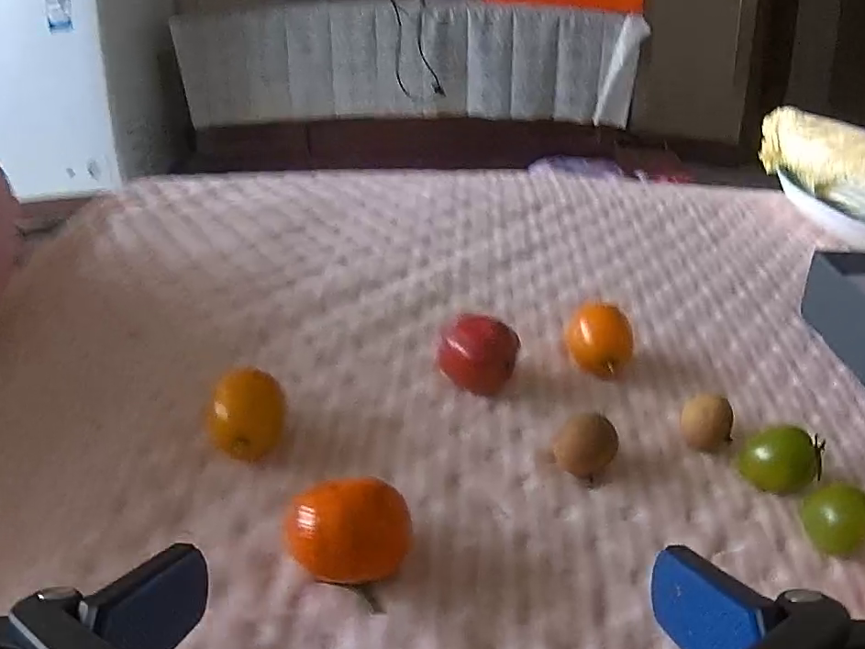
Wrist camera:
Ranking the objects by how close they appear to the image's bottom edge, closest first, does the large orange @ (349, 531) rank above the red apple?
yes
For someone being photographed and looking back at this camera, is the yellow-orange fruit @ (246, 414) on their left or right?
right
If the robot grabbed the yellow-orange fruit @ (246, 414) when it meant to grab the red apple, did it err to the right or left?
left
